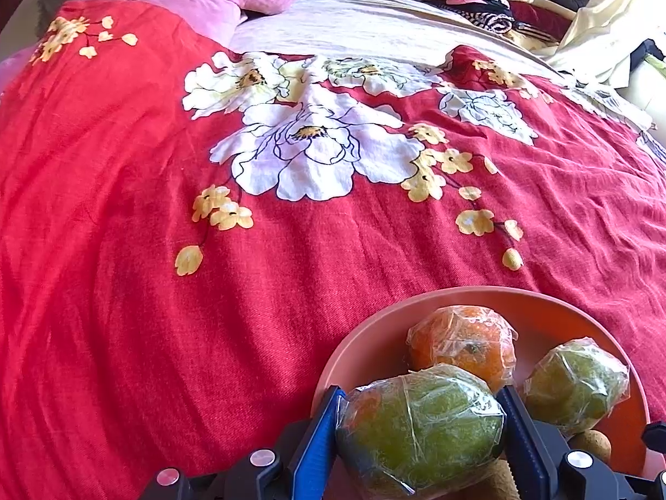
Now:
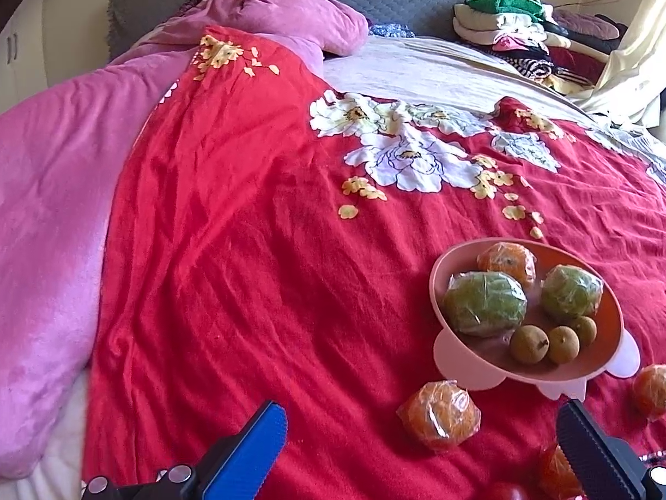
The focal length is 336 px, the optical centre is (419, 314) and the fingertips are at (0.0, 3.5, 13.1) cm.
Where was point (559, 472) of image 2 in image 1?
out of view
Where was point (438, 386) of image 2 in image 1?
out of view
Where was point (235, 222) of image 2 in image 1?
[58, 294]
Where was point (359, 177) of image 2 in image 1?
[218, 186]
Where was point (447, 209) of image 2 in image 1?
[359, 229]
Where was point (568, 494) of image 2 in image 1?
out of view
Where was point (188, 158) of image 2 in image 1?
out of view
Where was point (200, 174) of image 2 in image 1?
[8, 233]
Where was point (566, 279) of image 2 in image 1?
[573, 383]
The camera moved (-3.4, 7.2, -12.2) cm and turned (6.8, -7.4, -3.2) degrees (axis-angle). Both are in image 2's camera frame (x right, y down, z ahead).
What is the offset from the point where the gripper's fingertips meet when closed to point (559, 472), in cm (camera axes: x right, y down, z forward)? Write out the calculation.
In image 1: out of view, so can't triangulate
Estimated depth ~ 15.7 cm
Right of the camera ~ 7.7 cm
Down from the camera ~ 8.7 cm
From the fingertips = (right, down, depth) - fingertips = (7.7, 8.7, 15.7) - (0.0, 3.5, 13.1) = (7.7, 5.2, 2.6) cm
Would the fingertips close on that exact spot? no
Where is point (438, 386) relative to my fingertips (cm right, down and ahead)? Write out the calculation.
In image 1: out of view, so can't triangulate
Estimated depth ~ 17.7 cm
Right of the camera = (x - centre x) * depth / focal length = (438 - 419) * 17.7 / 336 = 1.0 cm
Down from the camera = (y - centre y) * depth / focal length = (386 - 314) * 17.7 / 336 = 3.8 cm
From the fingertips = (right, down, depth) - fingertips = (1.0, 3.8, 17.7) - (0.0, 3.5, 13.1) = (1.0, 0.3, 4.6) cm
Would the fingertips close on that exact spot? no
